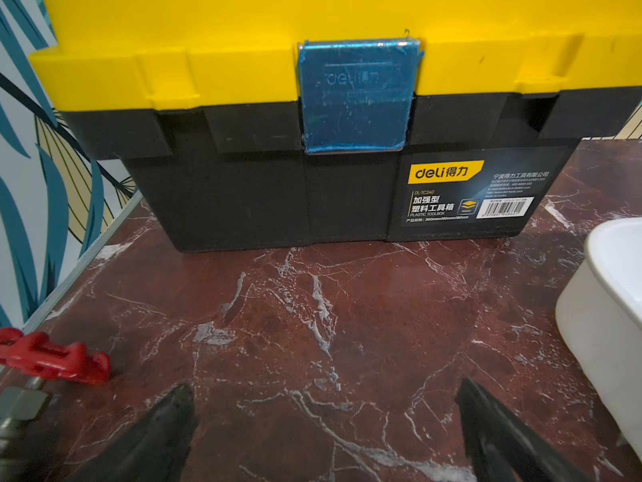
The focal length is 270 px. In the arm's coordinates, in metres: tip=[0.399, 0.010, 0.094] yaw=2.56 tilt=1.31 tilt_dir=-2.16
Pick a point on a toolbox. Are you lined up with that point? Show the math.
Toolbox: pixel (293, 123)
Where the gripper would land if lowered straight down: (325, 455)
Gap right in the picture ≈ -0.019 m
Gap up in the picture ≈ 0.127 m
Picture right, in the arm's axes = (cos(yaw), sin(yaw)) = (cos(2.56), sin(2.56)) = (-0.836, 0.549)
Picture up, in the arm's axes = (-sin(yaw), cos(yaw)) = (-0.549, -0.836)
Move = gap right × picture right + gap up × picture up = -0.019 × (-0.836, 0.549) + 0.127 × (-0.549, -0.836) = (-0.054, -0.117) m
Goal = tip + move = (0.399, 0.010) + (-0.054, -0.117) = (0.345, -0.107) m
Distance to move = √((-0.054)² + (-0.117)²) = 0.129 m
Lined up (within 0.02 m)? 0.129 ≥ 0.02, so no
